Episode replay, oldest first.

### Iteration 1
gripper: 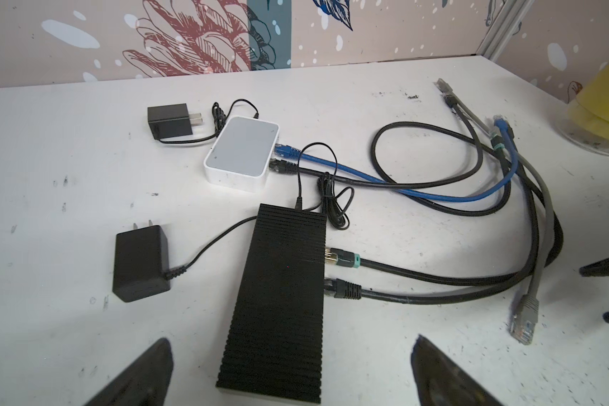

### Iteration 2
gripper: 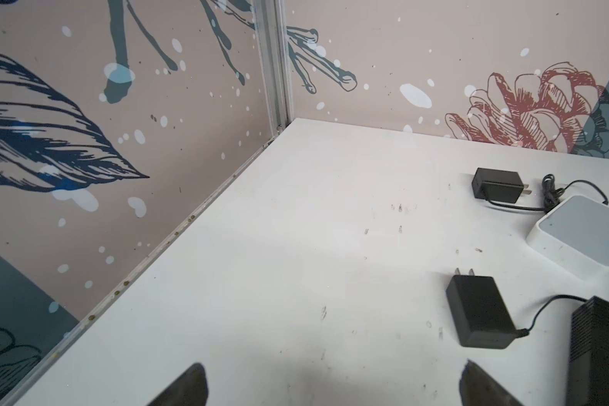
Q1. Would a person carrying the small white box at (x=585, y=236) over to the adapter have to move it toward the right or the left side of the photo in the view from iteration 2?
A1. left

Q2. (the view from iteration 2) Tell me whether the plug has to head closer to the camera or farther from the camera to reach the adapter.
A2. closer

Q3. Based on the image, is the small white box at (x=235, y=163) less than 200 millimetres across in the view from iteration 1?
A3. yes

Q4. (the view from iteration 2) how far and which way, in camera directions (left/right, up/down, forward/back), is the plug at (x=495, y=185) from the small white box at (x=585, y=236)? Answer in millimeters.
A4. left: 50 millimetres, up: 57 millimetres and forward: 63 millimetres

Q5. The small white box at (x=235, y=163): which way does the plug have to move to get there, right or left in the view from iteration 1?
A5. right

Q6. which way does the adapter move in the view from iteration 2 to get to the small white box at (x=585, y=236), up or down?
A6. up

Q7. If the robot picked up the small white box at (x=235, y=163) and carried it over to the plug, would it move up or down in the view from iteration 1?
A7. down

